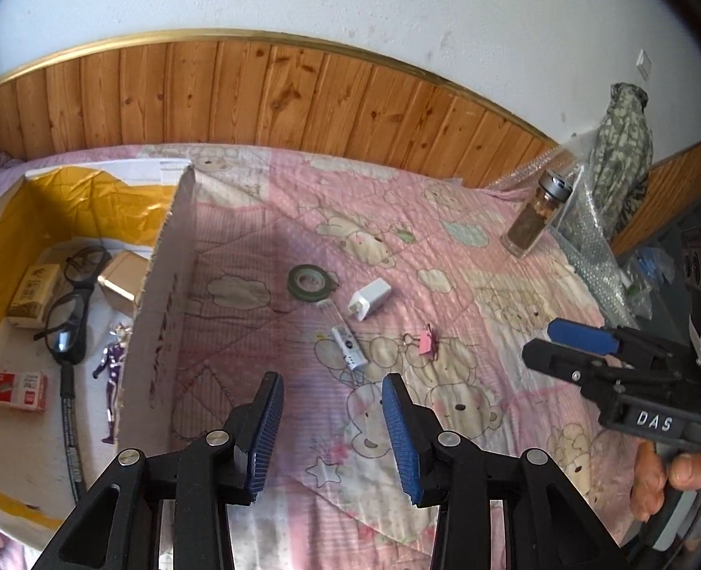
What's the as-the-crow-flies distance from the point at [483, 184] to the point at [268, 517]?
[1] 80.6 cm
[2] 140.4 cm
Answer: [1] 80.6 cm
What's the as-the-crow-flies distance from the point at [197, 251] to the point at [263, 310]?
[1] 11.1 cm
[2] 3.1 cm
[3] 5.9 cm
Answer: [1] 11.1 cm
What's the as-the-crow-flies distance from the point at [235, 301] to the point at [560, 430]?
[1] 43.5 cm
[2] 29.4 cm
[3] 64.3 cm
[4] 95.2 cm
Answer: [1] 43.5 cm
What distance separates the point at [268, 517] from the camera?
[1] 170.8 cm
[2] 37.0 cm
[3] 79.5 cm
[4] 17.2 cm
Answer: [4] 17.2 cm
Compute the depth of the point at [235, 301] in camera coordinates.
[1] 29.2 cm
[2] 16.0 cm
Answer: [1] 29.2 cm
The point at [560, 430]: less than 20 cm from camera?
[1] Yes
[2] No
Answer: [2] No
